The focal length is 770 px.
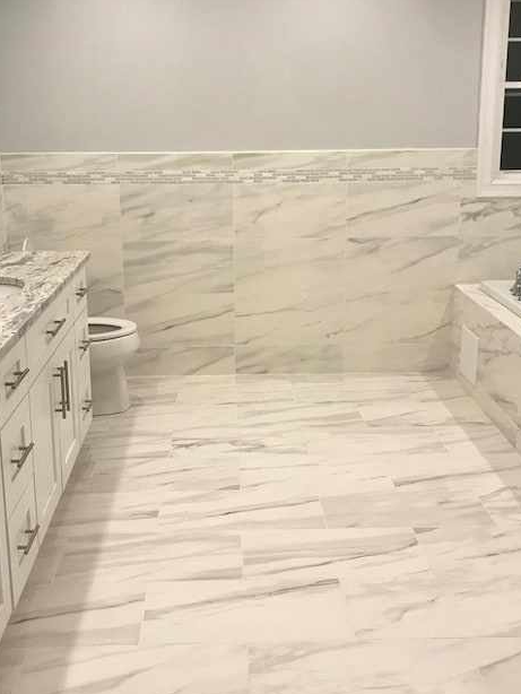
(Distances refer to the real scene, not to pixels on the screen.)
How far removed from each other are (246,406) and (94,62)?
6.57 ft

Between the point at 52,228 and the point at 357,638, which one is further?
the point at 52,228

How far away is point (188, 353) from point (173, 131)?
1.26 meters

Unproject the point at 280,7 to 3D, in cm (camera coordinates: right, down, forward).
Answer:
(11, -180, 399)

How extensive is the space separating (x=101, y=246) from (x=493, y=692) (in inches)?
119

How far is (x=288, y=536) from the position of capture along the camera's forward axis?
284 centimetres

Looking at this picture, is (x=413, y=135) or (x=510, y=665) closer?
(x=510, y=665)

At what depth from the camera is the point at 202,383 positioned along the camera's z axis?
14.5 ft

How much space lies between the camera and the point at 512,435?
357 cm

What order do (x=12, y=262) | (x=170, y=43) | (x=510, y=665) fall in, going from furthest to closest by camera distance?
(x=170, y=43)
(x=12, y=262)
(x=510, y=665)

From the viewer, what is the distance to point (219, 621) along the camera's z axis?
93.6 inches

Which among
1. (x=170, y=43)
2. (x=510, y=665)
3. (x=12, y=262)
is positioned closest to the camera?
(x=510, y=665)

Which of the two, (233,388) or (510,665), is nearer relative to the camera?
(510,665)

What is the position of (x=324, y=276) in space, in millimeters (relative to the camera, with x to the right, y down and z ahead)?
(365, -403, 4369)

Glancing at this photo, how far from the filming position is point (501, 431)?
3.72 metres

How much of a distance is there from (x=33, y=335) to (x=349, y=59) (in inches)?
99.4

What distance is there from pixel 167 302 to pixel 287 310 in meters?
0.69

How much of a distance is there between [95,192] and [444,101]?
1.97 meters

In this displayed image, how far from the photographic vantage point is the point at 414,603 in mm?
2461

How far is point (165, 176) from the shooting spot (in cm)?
418

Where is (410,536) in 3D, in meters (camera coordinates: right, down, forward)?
(0.54, 0.68, 2.84)

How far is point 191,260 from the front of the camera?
4.33m

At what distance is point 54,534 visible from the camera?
286 cm
